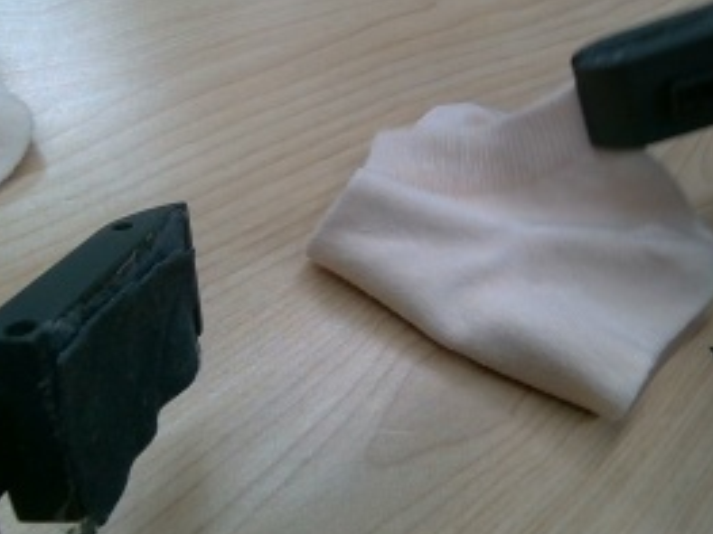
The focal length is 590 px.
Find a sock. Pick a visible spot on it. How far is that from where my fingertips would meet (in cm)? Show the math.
Where the fingertips would meet: pixel (457, 256), depth ≈ 11.2 cm
Sock: pixel (521, 237), depth ≈ 14.5 cm
Ahead = object depth - fingertip depth = 14.5 - 11.2 = 3.3 cm
Right of the fingertips ≈ 1.9 cm
Down from the fingertips ≈ -0.3 cm
Straight-line distance = √(ahead² + right² + down²) = √(3.3² + 1.9² + (-0.3)²) = 3.8 cm
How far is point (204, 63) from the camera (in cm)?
19.0
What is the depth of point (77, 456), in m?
0.06
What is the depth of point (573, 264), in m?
0.15
